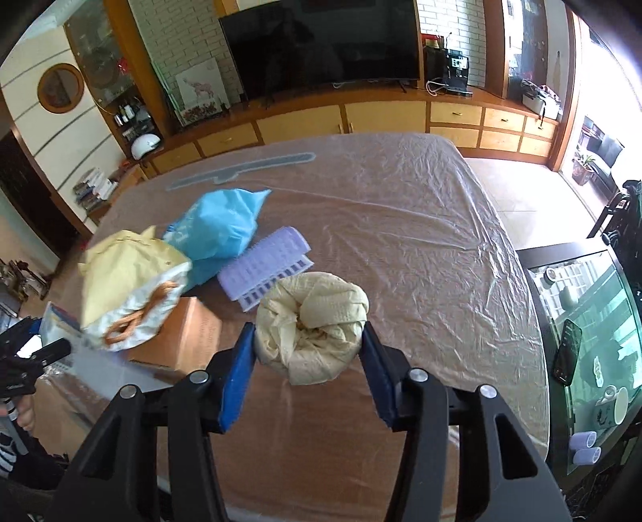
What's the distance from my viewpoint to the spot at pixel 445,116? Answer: ~1276 millimeters.
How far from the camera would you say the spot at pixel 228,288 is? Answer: ~176 millimeters.
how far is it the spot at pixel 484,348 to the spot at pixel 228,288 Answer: ~197 millimeters.
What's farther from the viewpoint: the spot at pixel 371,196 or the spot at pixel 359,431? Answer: The spot at pixel 371,196.
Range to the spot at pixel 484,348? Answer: ~144 millimeters.
